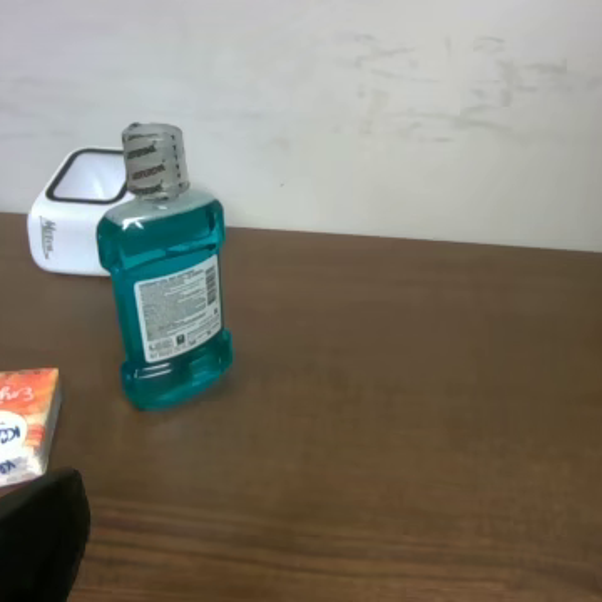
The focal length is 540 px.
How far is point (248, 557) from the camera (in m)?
0.268
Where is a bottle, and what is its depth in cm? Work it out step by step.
Pixel: (161, 233)
Opposite edges: (154, 124), (171, 405)
Apparent span = sqrt((171 - 154)^2 + (405 - 124)^2) = 282 px
Physical span ≈ 17.4 cm
Depth = focal length * physical span / apparent span = 540 * 17.4 / 282 = 33.3 cm
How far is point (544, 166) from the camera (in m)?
0.599
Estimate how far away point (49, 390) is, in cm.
32.4
